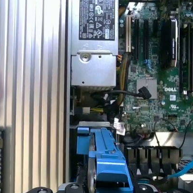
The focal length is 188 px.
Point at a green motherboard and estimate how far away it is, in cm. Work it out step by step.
Position in the image: (171, 81)
Edges: (182, 3), (182, 131)
Apparent size = 131 - 3 = 128 px
Physical size ~ 28.5 cm
Distance from the camera = focal length * physical size / apparent size = 188 * 28.5 / 128 = 41.9 cm
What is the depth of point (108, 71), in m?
0.26
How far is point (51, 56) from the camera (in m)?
0.43
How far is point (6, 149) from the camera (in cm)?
42.4
